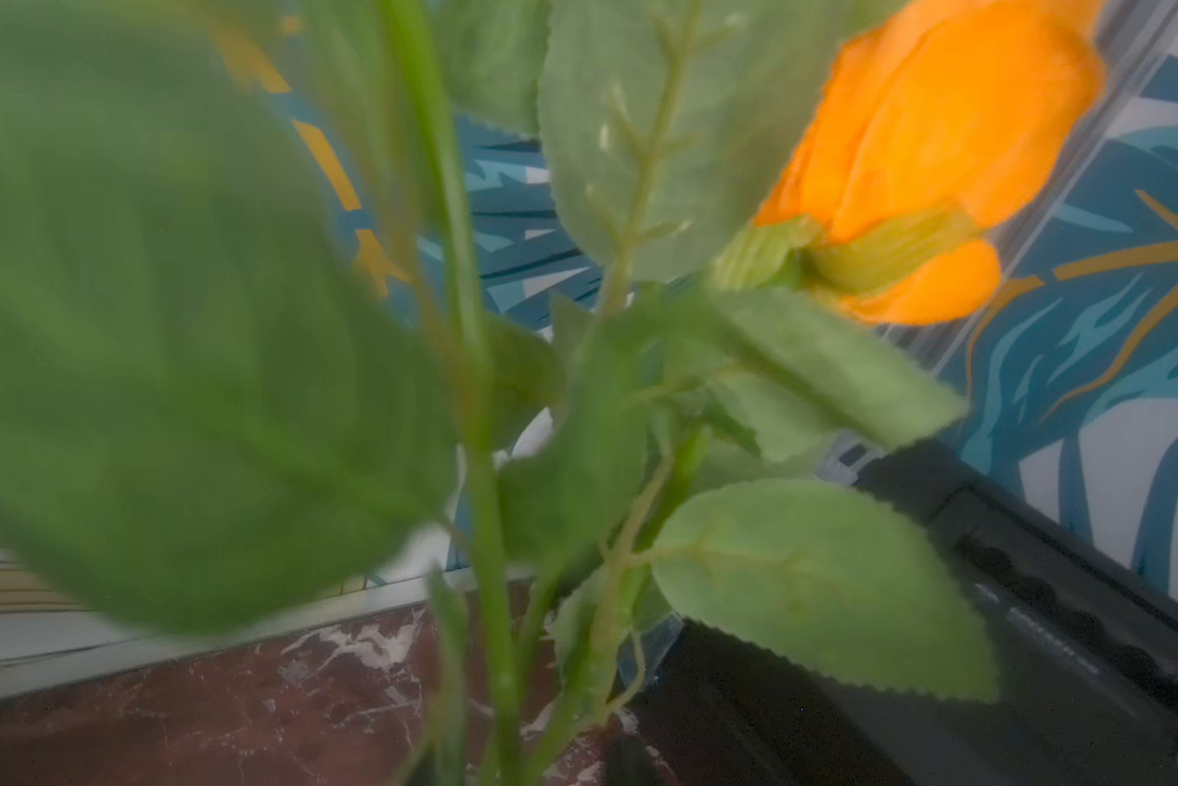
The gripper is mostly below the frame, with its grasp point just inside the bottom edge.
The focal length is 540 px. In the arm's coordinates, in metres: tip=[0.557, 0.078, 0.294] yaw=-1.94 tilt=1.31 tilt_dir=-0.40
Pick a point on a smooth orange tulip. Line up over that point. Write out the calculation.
Smooth orange tulip: pixel (957, 96)
Going straight down, the gripper lands at: (529, 774)
Gap right in the image ≈ 0.060 m
Gap up in the image ≈ 0.063 m
Image right, in the arm's axes = (cos(yaw), sin(yaw)) = (cos(-1.94), sin(-1.94)) = (-0.361, -0.933)
Image up, in the arm's axes = (-sin(yaw), cos(yaw)) = (0.933, -0.361)
Move = gap right × image right + gap up × image up = 0.060 × (-0.361, -0.933) + 0.063 × (0.933, -0.361) = (0.037, -0.079) m
Goal = tip + move = (0.557, 0.078) + (0.037, -0.079) = (0.594, -0.001) m
Distance to move = √(0.037² + (-0.079)²) = 0.087 m
Lined up before the move (within 0.02 m)? 0.087 ≥ 0.02, so no
